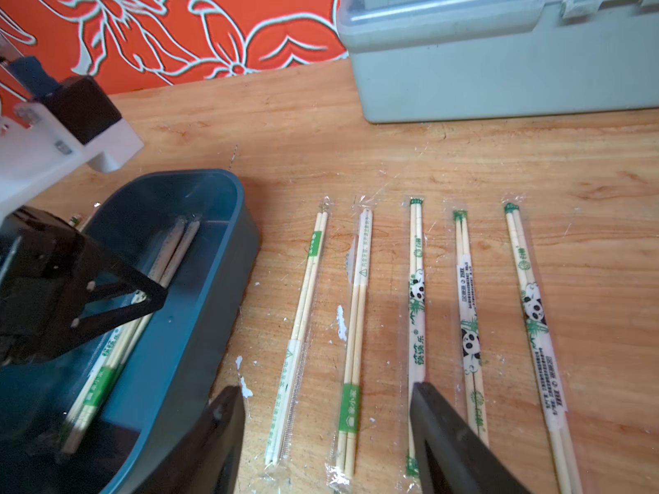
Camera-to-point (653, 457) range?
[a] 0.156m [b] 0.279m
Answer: a
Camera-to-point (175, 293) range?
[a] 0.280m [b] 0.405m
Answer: a
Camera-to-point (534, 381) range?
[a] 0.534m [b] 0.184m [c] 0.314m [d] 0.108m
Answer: b
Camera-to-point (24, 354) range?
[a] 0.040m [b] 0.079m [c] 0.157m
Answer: c
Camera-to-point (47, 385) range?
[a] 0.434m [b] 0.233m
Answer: b
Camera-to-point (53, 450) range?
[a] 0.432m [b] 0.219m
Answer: b
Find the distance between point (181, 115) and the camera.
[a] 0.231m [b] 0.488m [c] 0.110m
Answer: b
